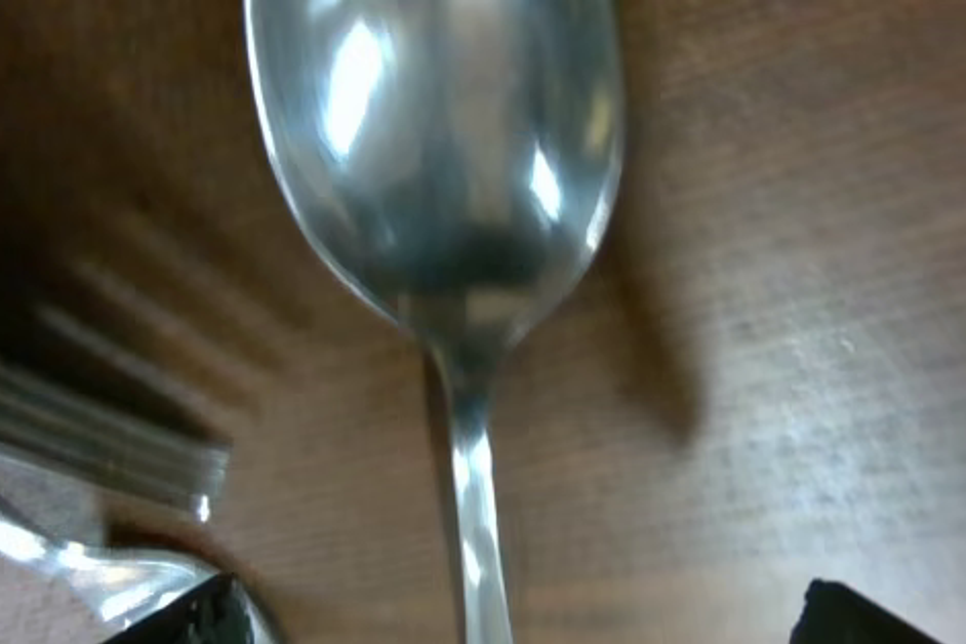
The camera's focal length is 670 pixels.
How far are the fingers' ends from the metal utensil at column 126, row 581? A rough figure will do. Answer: 8 centimeters
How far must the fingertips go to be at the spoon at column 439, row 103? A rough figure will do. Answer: 7 centimeters
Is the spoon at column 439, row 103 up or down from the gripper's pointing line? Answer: up
